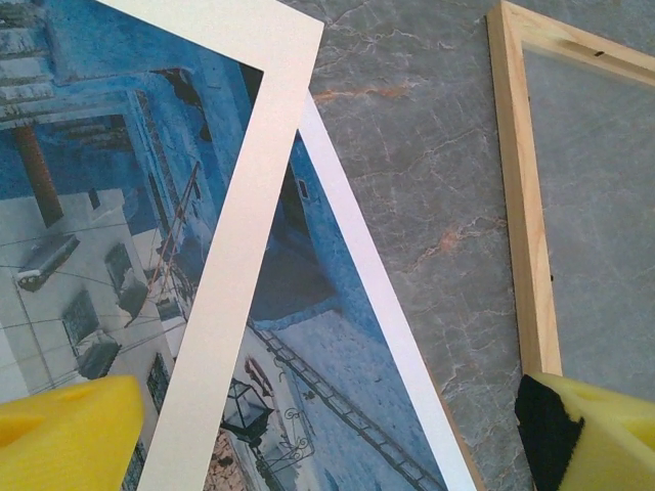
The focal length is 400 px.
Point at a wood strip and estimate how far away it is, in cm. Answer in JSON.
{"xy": [530, 268], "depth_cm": 24.0}
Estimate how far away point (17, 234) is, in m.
0.162
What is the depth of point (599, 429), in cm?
6.6
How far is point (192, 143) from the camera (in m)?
0.196
